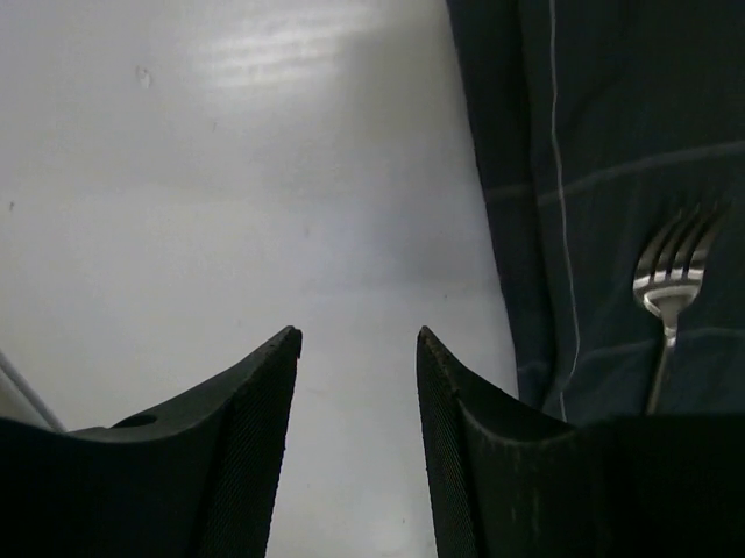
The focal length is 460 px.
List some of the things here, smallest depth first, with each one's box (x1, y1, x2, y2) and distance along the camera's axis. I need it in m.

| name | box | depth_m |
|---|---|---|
| black cloth | [448, 0, 745, 424] | 0.153 |
| silver metal fork | [633, 208, 725, 415] | 0.183 |

